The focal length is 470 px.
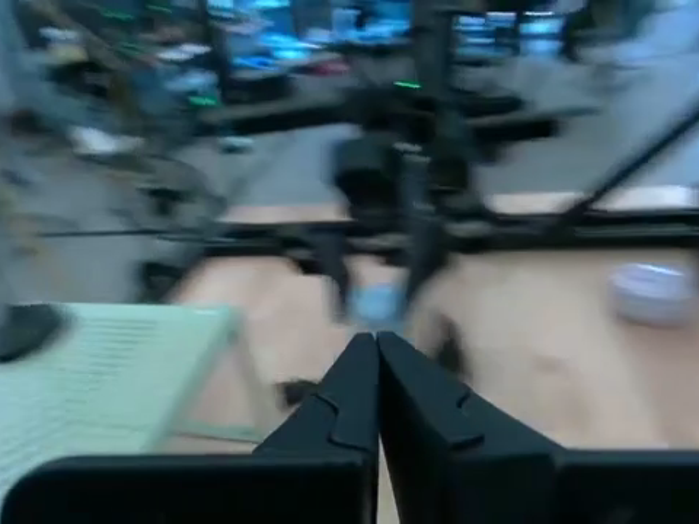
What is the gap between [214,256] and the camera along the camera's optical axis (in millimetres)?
730

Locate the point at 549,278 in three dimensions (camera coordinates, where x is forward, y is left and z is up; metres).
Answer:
(0.576, -0.239, -0.020)

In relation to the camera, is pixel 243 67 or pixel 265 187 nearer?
pixel 243 67

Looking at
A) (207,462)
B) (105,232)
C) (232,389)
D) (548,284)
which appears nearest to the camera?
(207,462)

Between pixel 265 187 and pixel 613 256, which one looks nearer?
pixel 613 256

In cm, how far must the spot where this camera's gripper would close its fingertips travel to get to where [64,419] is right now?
26.0

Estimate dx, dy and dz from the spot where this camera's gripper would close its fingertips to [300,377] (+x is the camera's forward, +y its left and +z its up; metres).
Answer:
(0.373, 0.055, -0.099)

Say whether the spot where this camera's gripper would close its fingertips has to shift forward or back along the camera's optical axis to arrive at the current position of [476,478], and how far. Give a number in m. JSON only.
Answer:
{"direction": "back", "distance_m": 0.059}

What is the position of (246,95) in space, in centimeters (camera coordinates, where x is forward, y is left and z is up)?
(99.9, 22.0, 35.6)

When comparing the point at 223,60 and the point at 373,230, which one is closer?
the point at 373,230

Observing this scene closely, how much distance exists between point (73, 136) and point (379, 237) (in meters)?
4.823

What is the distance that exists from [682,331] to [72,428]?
0.535m

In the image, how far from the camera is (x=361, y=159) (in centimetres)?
36.8

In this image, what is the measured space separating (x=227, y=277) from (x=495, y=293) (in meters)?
0.364

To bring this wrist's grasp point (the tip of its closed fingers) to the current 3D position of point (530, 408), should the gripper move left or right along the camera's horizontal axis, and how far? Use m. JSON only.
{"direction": "right", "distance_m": 0.153}

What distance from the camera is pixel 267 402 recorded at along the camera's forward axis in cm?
46.0

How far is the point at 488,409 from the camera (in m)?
0.069

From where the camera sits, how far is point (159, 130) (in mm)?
4265

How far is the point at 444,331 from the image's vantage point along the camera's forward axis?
1.702 ft

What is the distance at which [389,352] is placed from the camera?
0.305 ft

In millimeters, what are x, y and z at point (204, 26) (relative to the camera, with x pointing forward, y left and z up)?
(961, 300, 487)

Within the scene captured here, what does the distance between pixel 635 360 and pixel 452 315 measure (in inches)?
7.06

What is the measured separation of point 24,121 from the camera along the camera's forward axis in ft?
13.806

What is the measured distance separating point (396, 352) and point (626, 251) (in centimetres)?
61.6

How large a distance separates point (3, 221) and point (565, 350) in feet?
11.880

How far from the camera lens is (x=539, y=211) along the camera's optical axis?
711 mm

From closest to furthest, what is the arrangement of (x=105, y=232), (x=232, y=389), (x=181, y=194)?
(x=232, y=389) < (x=181, y=194) < (x=105, y=232)
